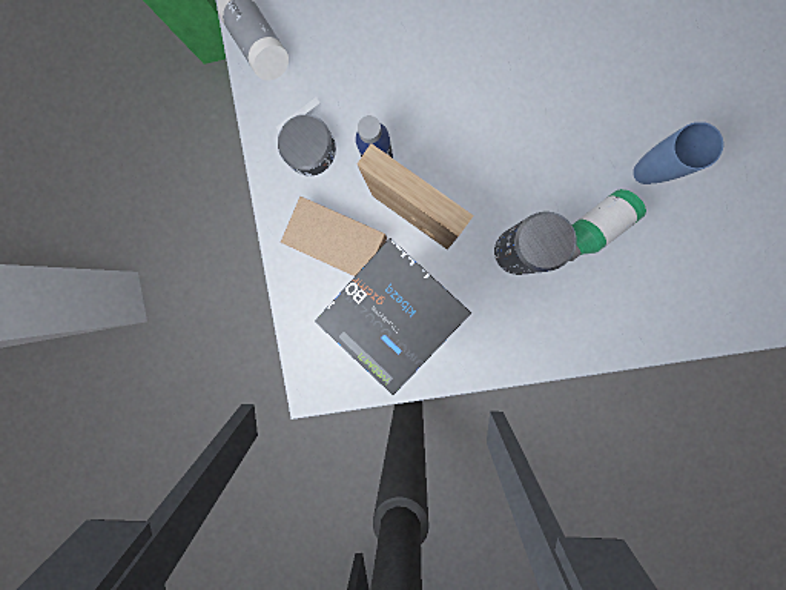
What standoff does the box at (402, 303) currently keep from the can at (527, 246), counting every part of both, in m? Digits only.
0.10
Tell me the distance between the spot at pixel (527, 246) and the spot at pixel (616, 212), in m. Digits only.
0.16
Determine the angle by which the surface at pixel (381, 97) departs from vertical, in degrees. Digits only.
90
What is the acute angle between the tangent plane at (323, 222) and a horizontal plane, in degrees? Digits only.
0
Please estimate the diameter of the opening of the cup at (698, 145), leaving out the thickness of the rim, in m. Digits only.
0.05
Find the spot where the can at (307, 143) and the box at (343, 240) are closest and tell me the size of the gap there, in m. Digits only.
0.04
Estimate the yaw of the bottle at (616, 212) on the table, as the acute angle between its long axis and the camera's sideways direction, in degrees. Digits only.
39
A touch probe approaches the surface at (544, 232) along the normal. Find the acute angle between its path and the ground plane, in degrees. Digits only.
90
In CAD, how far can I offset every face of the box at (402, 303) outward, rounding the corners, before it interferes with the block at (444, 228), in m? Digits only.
0.06
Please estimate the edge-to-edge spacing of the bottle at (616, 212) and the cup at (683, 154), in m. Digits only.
0.04
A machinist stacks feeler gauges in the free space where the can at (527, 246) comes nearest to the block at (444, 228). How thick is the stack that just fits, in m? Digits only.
0.06
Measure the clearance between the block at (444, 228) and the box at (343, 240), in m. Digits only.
0.04
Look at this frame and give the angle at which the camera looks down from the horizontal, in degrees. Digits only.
85
